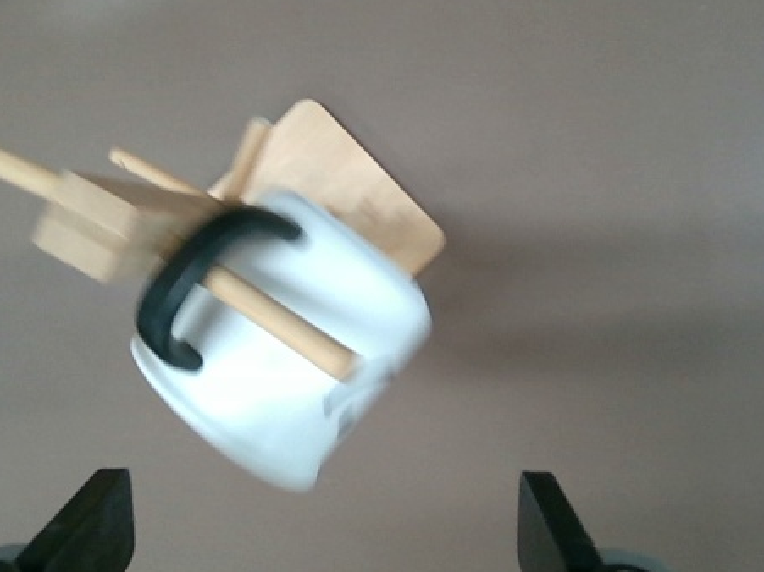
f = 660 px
For the jaws to point directly at the rack at (331,176), the camera frame direction is up.
Projected onto the approach axis, the distance from the fingertips to the rack at (331,176) comes to 365 millimetres.
